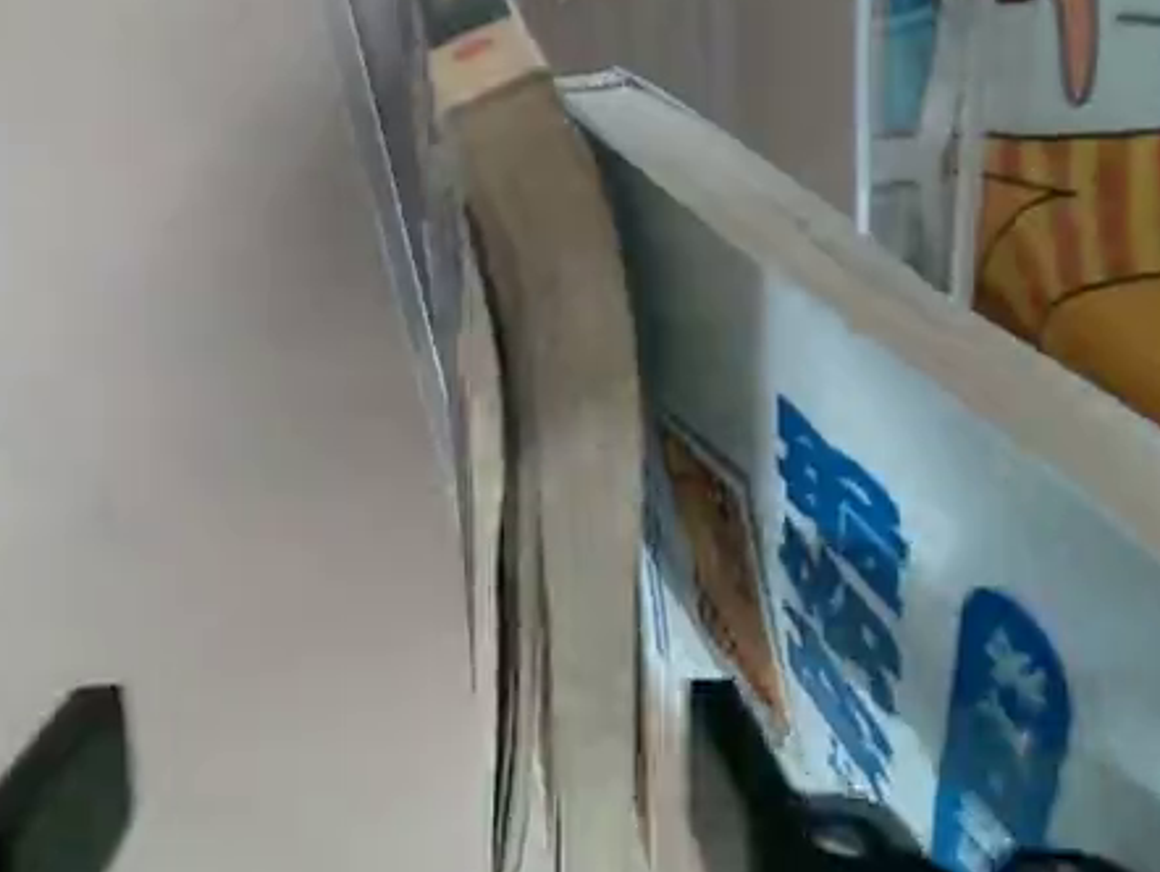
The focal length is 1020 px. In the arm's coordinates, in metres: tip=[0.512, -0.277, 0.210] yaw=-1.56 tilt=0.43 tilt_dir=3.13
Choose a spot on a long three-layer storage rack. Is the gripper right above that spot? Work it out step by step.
Long three-layer storage rack: pixel (389, 45)
Going straight down, the gripper lands at: (454, 180)
Gap right in the image ≈ -0.020 m
Gap up in the image ≈ 0.043 m
Image right, in the arm's axes = (cos(yaw), sin(yaw)) = (cos(-1.56), sin(-1.56)) = (0.011, -1.000)
Image up, in the arm's axes = (-sin(yaw), cos(yaw)) = (1.000, 0.011)
Move = gap right × image right + gap up × image up = -0.020 × (0.011, -1.000) + 0.043 × (1.000, 0.011) = (0.043, 0.020) m
Goal = tip + move = (0.512, -0.277) + (0.043, 0.020) = (0.555, -0.257) m
Length of the move = √(0.043² + 0.020²) = 0.047 m
Lined up (within 0.02 m)? 0.047 ≥ 0.02, so no
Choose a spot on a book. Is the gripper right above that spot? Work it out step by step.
Book: pixel (549, 571)
Going straight down, the gripper lands at: (454, 180)
Gap right in the image ≈ 0.020 m
Gap up in the image ≈ 0.018 m (measured in the arm's xy plane; from this camera angle, the point appears below the landing spot)
Image right, in the arm's axes = (cos(yaw), sin(yaw)) = (cos(-1.56), sin(-1.56)) = (0.011, -1.000)
Image up, in the arm's axes = (-sin(yaw), cos(yaw)) = (1.000, 0.011)
Move = gap right × image right + gap up × image up = 0.020 × (0.011, -1.000) + 0.018 × (1.000, 0.011) = (0.018, -0.020) m
Goal = tip + move = (0.512, -0.277) + (0.018, -0.020) = (0.530, -0.297) m
Length of the move = √(0.018² + (-0.020)²) = 0.027 m
Lined up (within 0.02 m)? 0.027 ≥ 0.02, so no
